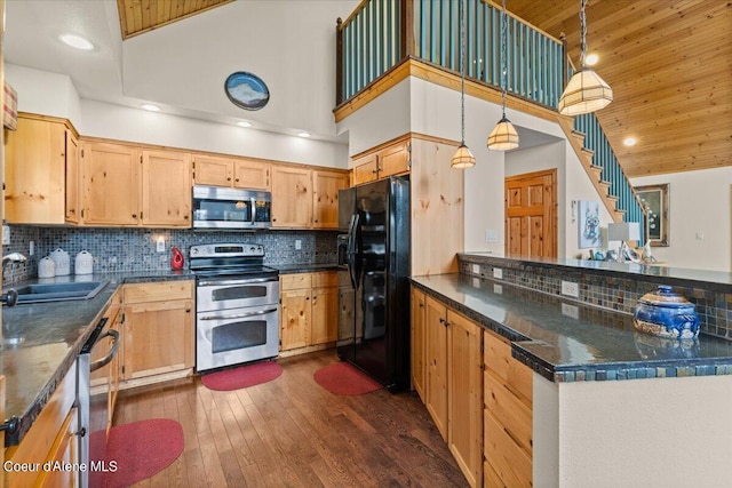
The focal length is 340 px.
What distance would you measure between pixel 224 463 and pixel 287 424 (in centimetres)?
48

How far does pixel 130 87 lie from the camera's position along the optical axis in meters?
2.99

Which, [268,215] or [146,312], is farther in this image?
[268,215]

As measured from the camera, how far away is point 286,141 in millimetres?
3994

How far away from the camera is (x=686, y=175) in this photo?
646 cm

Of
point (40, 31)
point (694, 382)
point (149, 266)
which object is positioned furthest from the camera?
point (149, 266)

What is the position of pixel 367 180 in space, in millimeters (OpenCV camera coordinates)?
(18, -670, 3561)

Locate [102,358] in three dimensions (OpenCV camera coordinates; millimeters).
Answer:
(-1295, 562, 1672)

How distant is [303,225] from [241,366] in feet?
5.42

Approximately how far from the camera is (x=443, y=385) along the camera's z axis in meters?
2.12

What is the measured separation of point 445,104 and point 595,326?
240 cm

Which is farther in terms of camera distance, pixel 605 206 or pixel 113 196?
pixel 605 206

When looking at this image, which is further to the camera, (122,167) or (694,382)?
(122,167)

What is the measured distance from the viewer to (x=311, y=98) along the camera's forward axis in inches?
157

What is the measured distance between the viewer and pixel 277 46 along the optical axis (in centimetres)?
380

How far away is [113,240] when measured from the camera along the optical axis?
129 inches

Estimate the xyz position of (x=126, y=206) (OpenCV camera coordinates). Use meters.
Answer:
(-2.22, -0.35, 3.15)

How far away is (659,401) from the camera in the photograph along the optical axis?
3.40 feet

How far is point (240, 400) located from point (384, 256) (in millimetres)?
1630

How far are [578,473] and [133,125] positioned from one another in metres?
4.01

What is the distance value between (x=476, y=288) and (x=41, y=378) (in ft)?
7.10

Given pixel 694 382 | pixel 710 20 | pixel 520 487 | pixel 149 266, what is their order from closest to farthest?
pixel 694 382 < pixel 520 487 < pixel 149 266 < pixel 710 20

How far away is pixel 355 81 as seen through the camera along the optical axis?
152 inches
